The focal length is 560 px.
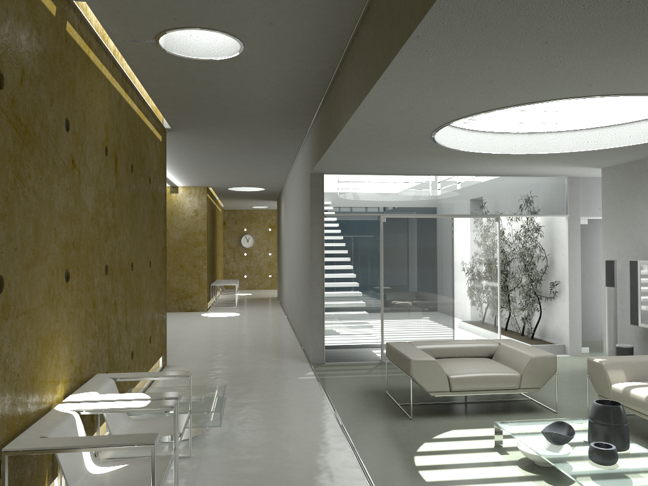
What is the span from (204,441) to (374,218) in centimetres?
429

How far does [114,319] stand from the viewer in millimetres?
4962

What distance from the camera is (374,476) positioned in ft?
13.1

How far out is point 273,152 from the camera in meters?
9.67

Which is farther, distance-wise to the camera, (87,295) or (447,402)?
(447,402)

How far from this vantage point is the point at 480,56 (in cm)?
317

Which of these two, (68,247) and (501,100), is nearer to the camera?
(68,247)

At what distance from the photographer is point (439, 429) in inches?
197

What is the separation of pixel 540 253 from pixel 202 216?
9084 mm

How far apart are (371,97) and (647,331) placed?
4948 millimetres

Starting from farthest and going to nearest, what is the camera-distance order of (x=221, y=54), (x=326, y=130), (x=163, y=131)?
(x=163, y=131)
(x=326, y=130)
(x=221, y=54)

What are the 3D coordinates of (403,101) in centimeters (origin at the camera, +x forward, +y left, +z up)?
(414, -59, 104)

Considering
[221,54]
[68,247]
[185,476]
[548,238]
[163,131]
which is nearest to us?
[68,247]

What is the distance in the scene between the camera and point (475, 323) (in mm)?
8212

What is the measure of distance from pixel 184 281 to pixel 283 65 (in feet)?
34.4

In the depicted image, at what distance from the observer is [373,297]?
26.5 ft

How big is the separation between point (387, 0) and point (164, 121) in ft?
16.7

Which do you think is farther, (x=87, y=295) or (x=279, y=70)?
(x=279, y=70)

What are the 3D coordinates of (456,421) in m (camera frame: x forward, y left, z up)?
(5.26, -1.24, -1.67)

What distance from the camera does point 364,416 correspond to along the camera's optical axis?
5.43 metres

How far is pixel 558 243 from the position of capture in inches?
343

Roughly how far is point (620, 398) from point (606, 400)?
0.94 meters

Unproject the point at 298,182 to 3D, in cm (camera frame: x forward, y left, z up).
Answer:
(1007, 46, 108)
